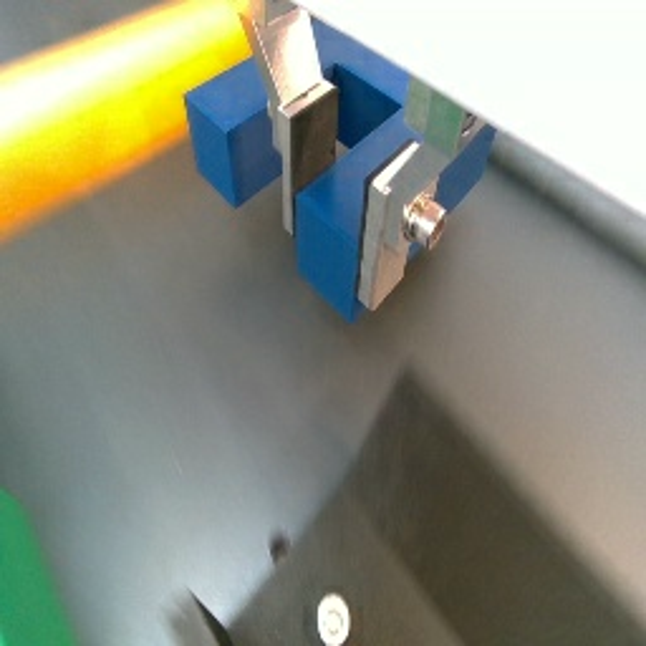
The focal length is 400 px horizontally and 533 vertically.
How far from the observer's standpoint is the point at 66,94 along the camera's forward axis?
20.2cm

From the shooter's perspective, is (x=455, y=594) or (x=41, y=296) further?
(x=41, y=296)

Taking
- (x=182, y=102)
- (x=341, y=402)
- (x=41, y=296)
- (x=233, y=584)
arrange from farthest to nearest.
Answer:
(x=182, y=102) > (x=41, y=296) > (x=341, y=402) > (x=233, y=584)

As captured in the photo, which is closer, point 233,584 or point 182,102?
point 233,584

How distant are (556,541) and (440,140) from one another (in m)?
0.09

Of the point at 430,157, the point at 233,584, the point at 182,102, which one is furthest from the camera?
the point at 182,102

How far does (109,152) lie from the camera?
0.23 metres

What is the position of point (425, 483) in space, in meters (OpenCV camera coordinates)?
(0.035, 0.037, 0.124)

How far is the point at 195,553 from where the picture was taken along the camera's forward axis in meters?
0.14

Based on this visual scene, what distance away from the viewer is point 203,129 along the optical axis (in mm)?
179

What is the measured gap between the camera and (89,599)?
12.9 centimetres

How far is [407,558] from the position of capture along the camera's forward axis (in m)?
0.13

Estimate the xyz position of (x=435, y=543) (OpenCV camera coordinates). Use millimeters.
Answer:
(37, 51, 122)

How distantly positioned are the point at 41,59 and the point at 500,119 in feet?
0.99

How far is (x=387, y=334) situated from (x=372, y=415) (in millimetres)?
32

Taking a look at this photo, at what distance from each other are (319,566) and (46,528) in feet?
0.32

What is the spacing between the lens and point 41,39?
25.7cm

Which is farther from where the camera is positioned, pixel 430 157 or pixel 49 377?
pixel 49 377

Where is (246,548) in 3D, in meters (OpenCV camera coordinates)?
(-0.024, 0.058, 0.137)

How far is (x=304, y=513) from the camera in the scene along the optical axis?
5.65 inches

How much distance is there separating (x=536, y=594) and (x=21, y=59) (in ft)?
1.12

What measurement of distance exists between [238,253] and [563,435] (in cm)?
16.0

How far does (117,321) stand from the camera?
0.18m
